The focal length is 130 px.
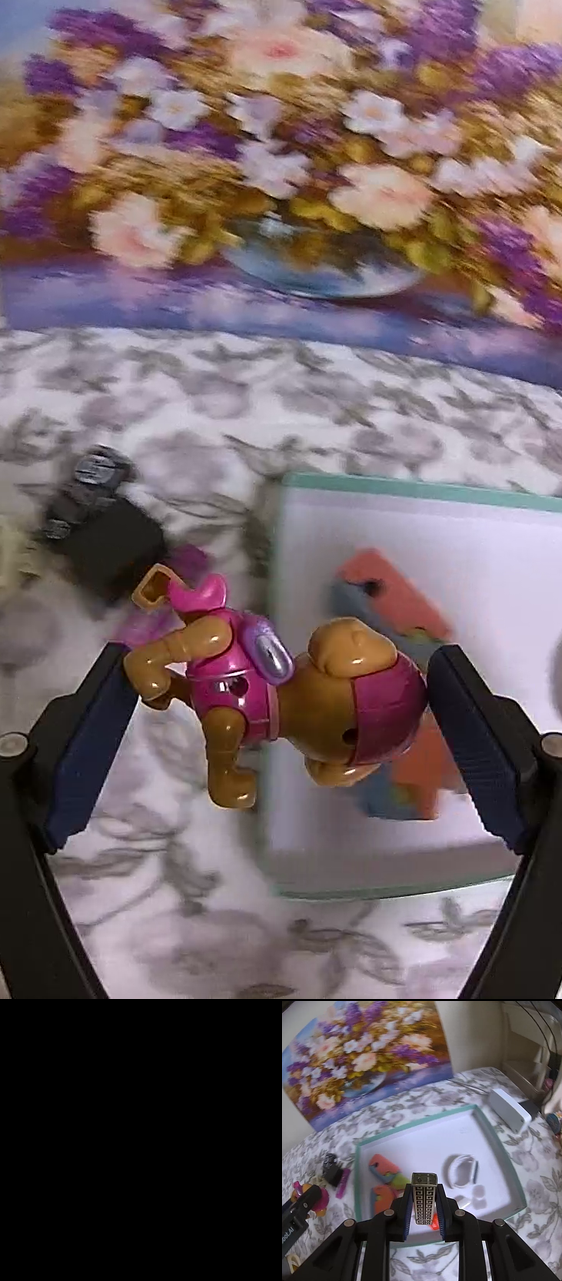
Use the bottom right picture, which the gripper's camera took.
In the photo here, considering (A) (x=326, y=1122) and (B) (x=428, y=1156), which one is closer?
(B) (x=428, y=1156)

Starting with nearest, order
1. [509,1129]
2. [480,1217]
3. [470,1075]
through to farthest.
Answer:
[480,1217], [509,1129], [470,1075]

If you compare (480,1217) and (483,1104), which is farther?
(483,1104)

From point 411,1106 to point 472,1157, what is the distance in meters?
0.23

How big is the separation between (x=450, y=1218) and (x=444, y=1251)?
16.5 cm

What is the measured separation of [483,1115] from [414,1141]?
159mm

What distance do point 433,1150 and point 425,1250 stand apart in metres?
0.19

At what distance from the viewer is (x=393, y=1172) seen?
0.785ft

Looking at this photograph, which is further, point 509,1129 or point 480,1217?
point 509,1129

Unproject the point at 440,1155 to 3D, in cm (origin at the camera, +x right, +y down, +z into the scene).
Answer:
(3.6, 2.8, 25.8)

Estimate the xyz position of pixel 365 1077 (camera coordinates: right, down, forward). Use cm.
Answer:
(-17.5, -20.0, 35.2)

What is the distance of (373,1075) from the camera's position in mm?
353

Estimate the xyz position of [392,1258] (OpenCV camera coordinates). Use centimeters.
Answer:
(-5.5, 21.5, 16.6)

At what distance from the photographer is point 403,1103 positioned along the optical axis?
0.37m

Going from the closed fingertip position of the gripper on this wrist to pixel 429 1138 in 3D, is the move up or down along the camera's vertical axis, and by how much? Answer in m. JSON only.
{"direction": "up", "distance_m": 0.052}

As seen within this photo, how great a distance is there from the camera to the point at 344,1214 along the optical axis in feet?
0.77

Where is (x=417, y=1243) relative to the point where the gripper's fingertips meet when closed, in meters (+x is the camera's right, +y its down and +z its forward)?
(-0.011, 0.126, 0.049)

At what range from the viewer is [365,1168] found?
0.28 metres

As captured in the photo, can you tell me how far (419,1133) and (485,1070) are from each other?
13.89 inches

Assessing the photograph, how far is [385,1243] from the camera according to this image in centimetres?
4.8

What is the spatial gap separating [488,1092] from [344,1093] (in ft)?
1.49

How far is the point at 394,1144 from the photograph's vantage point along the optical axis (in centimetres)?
29.7

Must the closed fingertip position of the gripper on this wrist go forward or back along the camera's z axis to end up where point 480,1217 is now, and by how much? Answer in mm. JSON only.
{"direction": "forward", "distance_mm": 52}

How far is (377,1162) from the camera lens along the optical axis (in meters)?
0.26

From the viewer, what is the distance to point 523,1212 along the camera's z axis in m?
0.16

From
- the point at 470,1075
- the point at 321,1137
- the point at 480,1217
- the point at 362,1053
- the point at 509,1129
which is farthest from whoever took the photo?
the point at 321,1137

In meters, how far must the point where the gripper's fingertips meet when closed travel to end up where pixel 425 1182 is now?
0.03
